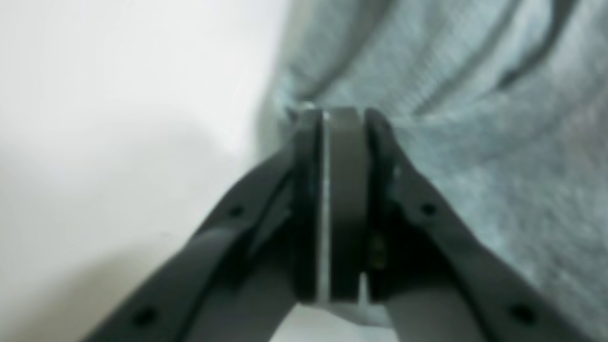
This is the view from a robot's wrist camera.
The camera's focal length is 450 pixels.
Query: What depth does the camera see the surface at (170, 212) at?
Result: Estimated at 208 mm.
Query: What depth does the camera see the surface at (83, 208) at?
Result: Estimated at 214 mm.
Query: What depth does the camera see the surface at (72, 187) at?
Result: Estimated at 216 mm.
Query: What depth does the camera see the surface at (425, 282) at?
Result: Estimated at 79 mm.
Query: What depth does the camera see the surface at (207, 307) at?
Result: Estimated at 68 mm.
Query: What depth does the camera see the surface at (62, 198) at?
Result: Estimated at 216 mm.
